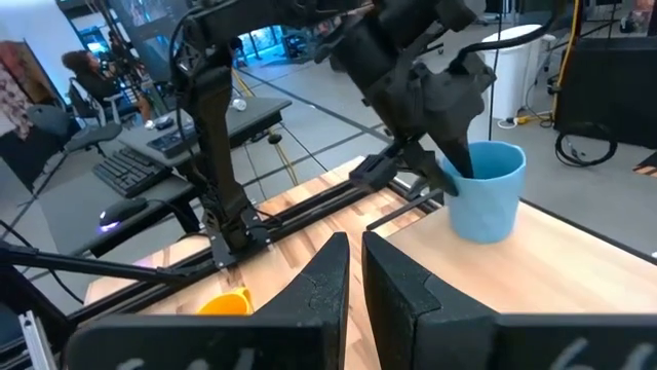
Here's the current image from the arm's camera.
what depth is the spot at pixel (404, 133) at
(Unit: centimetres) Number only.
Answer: 33.3
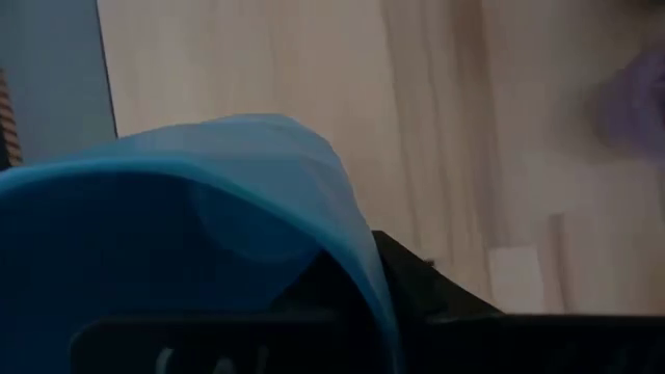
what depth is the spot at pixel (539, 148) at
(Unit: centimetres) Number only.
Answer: 29.3
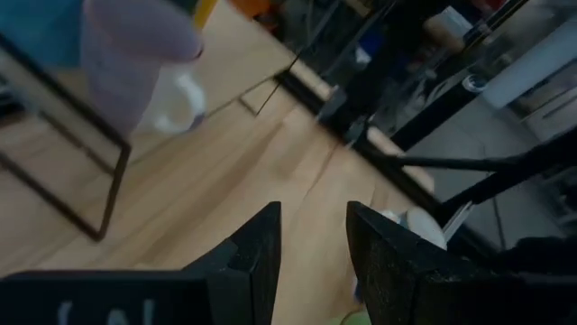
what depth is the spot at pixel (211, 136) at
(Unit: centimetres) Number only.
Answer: 52.9
